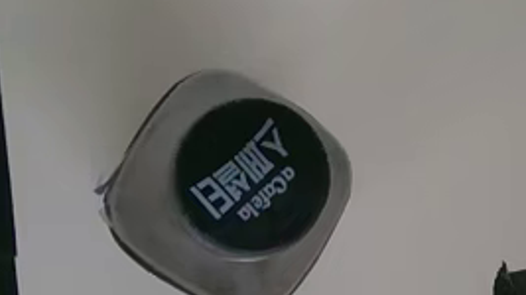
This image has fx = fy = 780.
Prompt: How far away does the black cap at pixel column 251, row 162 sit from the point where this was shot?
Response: Depth: 7.4 inches.

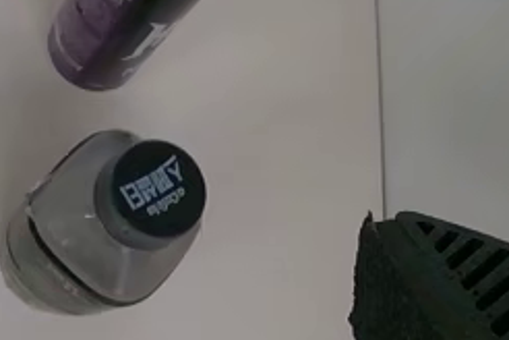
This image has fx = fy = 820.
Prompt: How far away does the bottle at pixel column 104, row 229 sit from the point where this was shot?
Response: Depth: 12.5 inches.

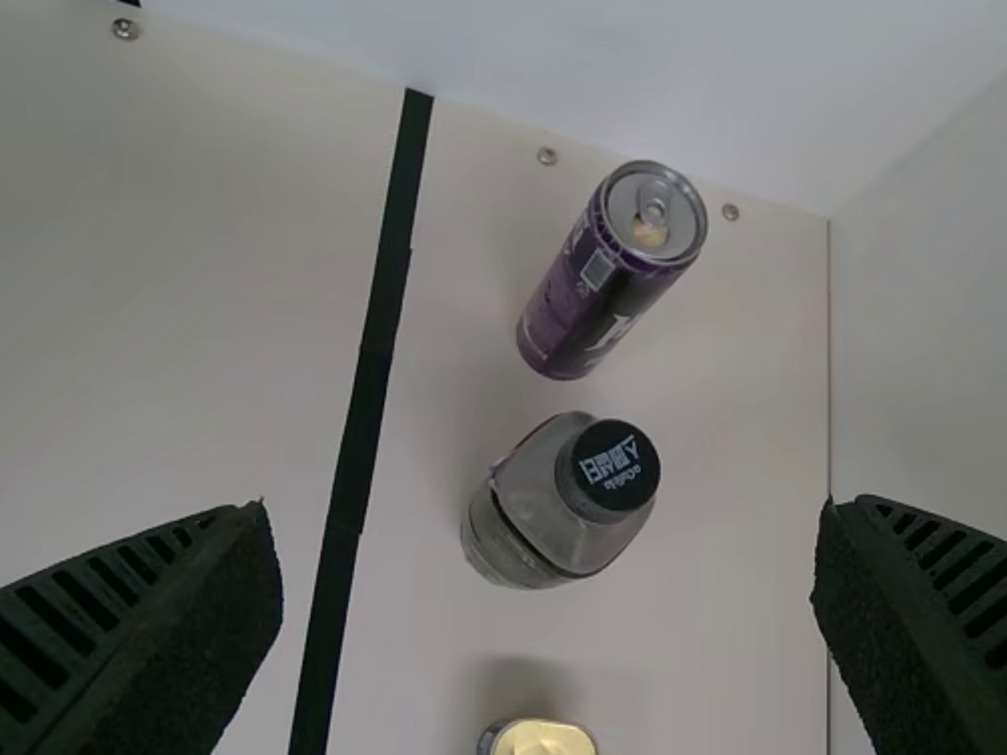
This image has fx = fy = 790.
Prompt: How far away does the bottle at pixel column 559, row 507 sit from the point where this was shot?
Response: Depth: 12.9 inches.

